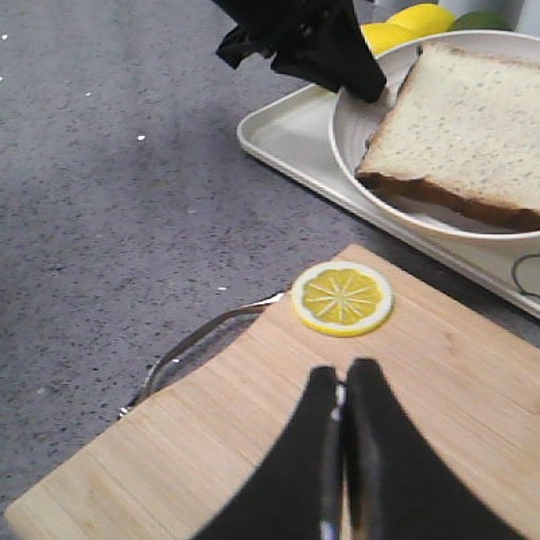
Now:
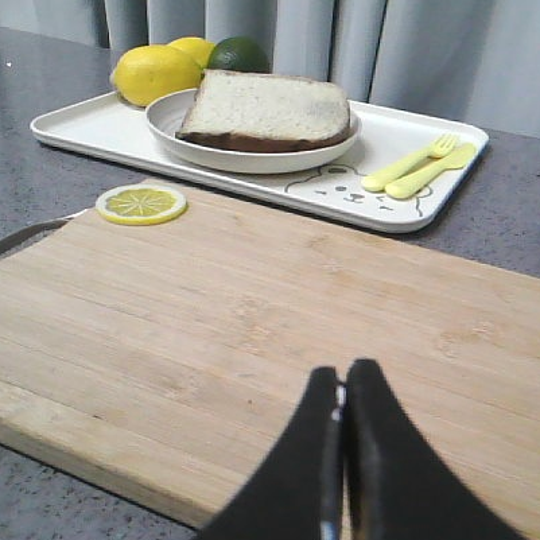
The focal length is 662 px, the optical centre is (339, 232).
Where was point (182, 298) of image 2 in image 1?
hidden
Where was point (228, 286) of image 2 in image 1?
hidden
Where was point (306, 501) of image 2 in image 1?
on the gripper
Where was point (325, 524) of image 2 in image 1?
on the gripper
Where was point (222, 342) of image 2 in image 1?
out of view
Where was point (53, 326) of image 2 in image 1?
hidden
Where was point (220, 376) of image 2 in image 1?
out of view
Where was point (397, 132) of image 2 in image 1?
out of view
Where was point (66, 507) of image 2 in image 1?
out of view
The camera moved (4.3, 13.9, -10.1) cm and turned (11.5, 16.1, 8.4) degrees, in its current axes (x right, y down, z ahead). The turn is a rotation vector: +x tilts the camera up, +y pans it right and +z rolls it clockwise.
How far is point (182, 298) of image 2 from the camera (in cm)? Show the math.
In image 1: hidden, so can't triangulate
Depth by eye ~ 36.6 cm
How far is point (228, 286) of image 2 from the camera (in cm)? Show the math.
In image 1: hidden, so can't triangulate
Depth by eye ~ 38.0 cm
